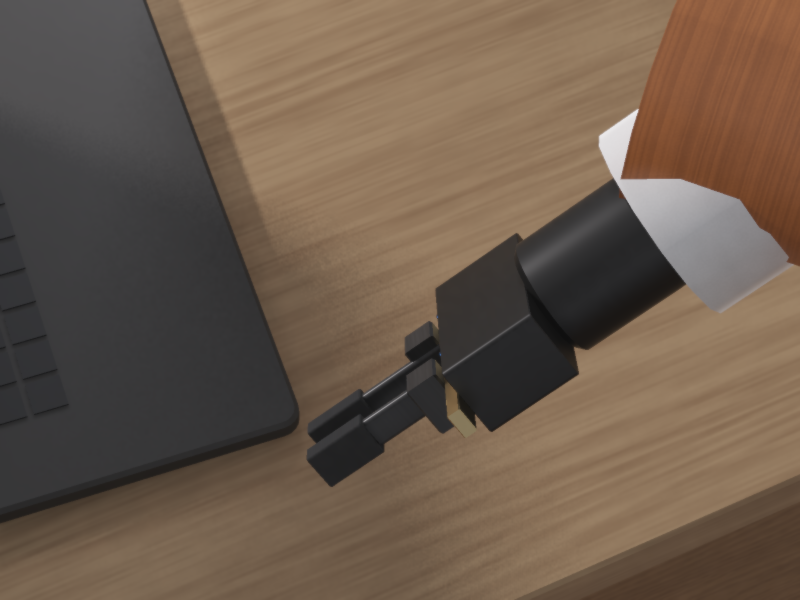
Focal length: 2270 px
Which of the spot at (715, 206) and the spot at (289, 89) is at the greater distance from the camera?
the spot at (289, 89)

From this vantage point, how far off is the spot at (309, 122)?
about 111.3 centimeters

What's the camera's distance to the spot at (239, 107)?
about 111.8 centimeters

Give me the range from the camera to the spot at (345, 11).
about 114.9 centimeters

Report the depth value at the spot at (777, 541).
about 171.5 centimeters

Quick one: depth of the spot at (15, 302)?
about 104.3 centimeters

